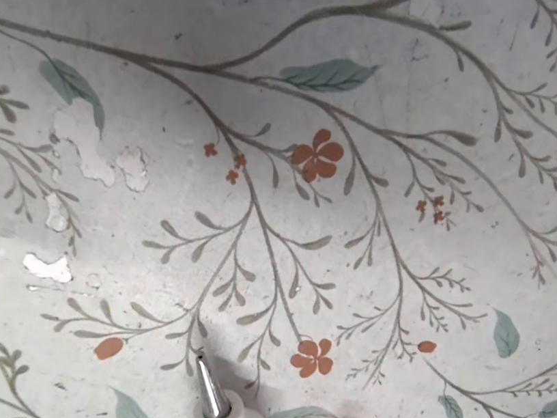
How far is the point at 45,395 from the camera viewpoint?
5.91 inches

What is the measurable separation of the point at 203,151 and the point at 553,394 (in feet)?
0.635

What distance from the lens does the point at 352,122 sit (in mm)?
151

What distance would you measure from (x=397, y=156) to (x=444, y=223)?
3.2 centimetres

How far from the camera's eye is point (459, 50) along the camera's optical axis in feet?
0.502

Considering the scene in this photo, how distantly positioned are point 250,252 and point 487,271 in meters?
0.094

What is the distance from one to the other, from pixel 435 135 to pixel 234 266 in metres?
0.076

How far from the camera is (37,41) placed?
0.121 metres

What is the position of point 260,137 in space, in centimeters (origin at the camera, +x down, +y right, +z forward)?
(-1.9, -0.6, 14.4)

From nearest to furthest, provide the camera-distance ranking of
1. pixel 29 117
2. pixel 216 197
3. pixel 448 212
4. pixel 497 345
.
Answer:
pixel 29 117 < pixel 216 197 < pixel 448 212 < pixel 497 345

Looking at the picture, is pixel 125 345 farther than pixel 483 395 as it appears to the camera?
No

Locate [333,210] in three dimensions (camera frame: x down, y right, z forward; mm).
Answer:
(2, 17, 158)

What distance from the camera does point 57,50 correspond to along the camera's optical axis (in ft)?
0.401

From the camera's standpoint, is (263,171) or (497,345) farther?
(497,345)

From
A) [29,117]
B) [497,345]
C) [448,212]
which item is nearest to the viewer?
[29,117]

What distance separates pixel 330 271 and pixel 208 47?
0.079 metres

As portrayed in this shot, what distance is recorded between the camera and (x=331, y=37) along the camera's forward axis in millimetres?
141

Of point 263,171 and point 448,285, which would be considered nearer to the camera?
point 263,171

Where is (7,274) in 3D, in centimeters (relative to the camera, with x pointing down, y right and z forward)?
(1.9, -8.5, 13.4)

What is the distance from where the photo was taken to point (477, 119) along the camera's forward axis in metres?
0.162

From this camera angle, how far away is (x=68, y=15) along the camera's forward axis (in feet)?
0.397

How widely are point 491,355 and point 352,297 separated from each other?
7.4cm

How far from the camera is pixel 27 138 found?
0.126 m
